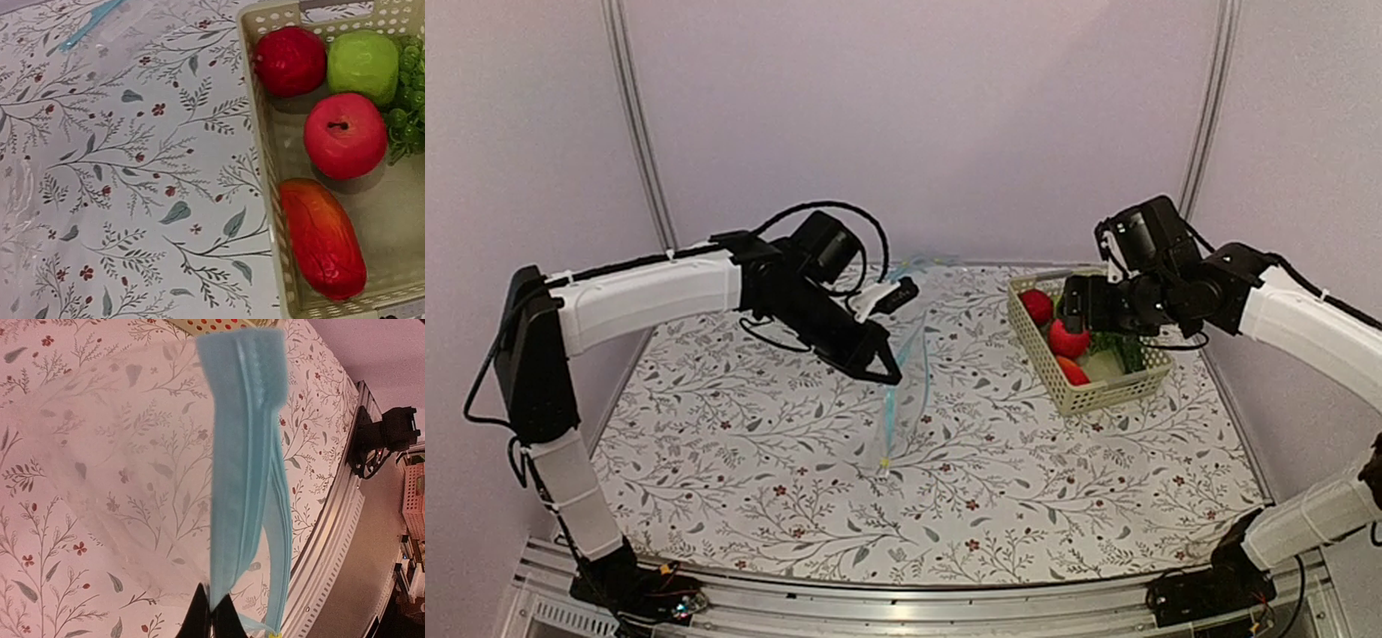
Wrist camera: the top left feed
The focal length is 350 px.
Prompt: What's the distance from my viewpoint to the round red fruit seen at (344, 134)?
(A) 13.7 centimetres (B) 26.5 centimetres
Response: (B) 26.5 centimetres

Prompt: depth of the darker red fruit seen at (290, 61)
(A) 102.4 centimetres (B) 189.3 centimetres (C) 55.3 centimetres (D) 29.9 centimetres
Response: (D) 29.9 centimetres

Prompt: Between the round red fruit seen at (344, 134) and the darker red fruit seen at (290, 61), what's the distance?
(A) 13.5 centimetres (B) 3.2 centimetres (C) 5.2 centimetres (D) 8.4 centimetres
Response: (D) 8.4 centimetres

